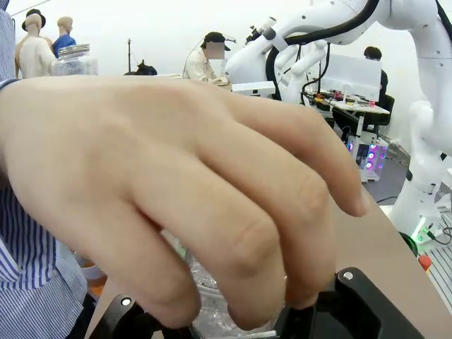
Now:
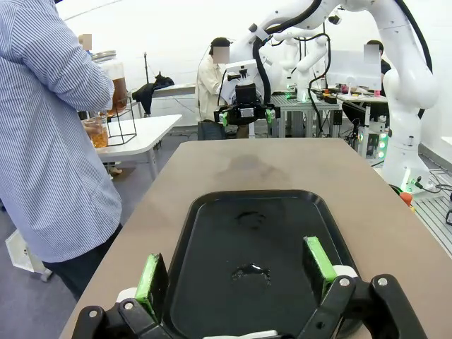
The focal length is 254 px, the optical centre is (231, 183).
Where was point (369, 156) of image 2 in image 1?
[357, 165]
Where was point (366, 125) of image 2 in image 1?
[357, 135]
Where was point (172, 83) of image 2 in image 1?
[155, 73]
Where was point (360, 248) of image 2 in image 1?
out of view
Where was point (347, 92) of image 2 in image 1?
[342, 99]
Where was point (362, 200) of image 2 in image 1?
[386, 276]
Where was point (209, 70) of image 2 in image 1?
[198, 63]
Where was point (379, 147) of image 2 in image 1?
[368, 157]
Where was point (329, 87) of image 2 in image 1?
[321, 90]
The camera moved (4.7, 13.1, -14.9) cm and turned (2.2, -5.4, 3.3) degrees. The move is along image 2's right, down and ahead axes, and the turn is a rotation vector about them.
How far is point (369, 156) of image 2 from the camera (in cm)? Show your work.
In image 1: (357, 165)
Lens distortion: too large to triangulate
Depth ≈ 259.3 cm
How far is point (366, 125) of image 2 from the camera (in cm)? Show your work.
In image 1: (357, 135)
Lens distortion: too large to triangulate
Depth ≈ 233.8 cm
